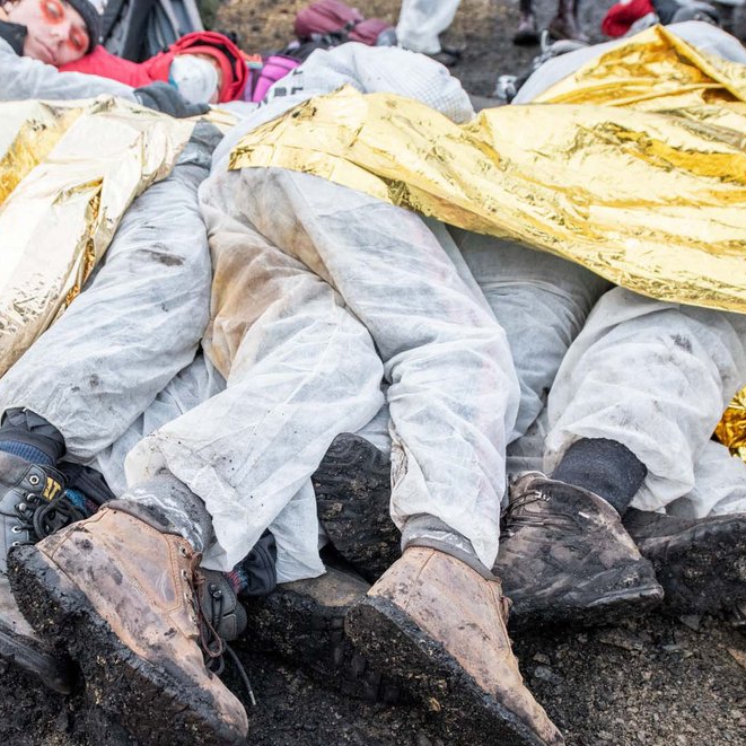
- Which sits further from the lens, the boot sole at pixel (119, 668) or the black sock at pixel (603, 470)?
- The black sock
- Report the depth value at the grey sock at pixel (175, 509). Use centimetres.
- 109.5 centimetres
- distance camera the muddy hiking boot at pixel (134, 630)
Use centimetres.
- 98.0 centimetres
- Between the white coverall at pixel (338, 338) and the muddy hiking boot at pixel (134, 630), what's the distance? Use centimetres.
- 42.1 centimetres
